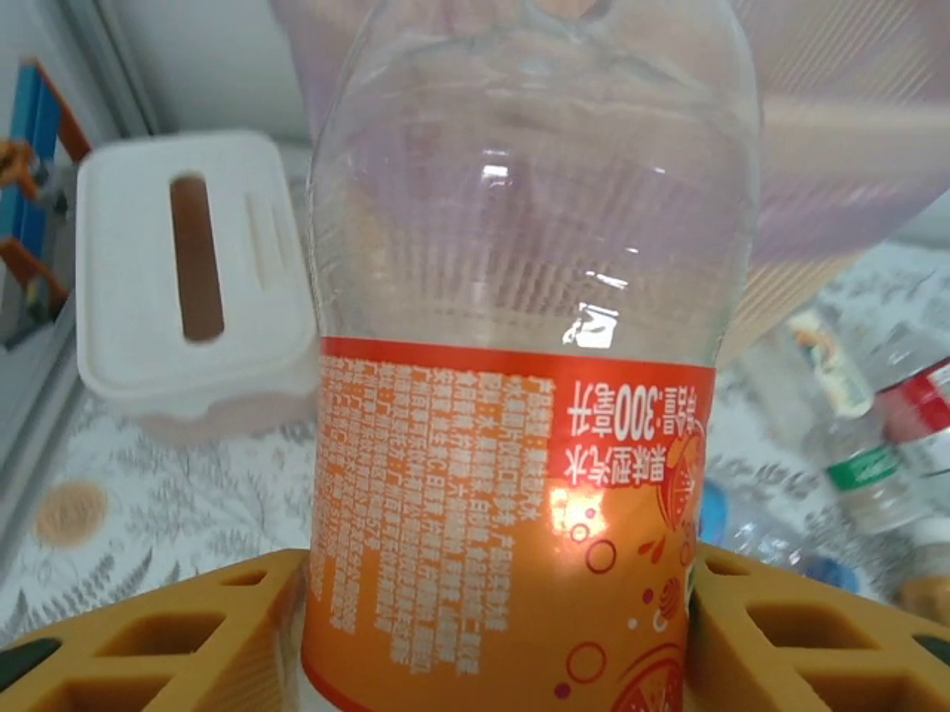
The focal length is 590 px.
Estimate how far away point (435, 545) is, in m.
0.061
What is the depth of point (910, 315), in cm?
50.9
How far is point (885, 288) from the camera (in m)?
0.522
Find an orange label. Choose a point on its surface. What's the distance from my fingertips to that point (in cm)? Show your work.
Where the fingertips would meet: at (480, 573), depth ≈ 9.3 cm
Orange label: at (506, 508), depth ≈ 6.0 cm
Forward = object depth - fingertip depth = 6.0 - 9.3 = -3.3 cm
Right of the fingertips ≈ 0.2 cm
Down from the fingertips ≈ -1.9 cm
Total distance = √(forward² + right² + down²) = √((-3.3)² + 0.2² + (-1.9)²) = 3.8 cm
